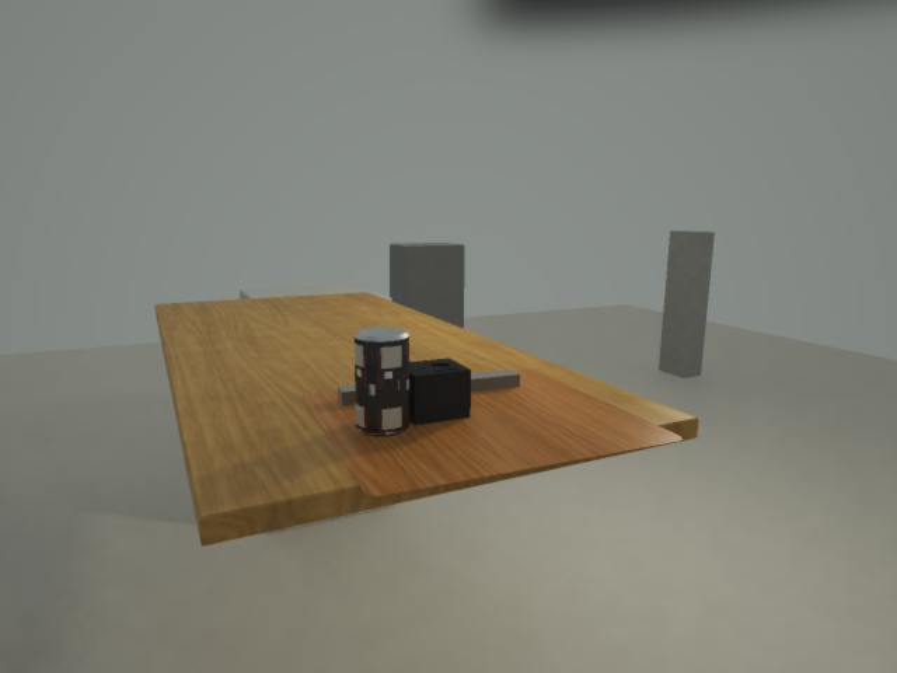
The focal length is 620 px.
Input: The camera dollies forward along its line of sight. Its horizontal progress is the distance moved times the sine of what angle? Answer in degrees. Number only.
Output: 78
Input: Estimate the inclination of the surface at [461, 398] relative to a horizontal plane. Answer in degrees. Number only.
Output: 90
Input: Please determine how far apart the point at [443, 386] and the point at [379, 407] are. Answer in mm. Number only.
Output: 97
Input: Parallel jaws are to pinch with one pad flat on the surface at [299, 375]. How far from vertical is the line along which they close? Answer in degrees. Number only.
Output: 0
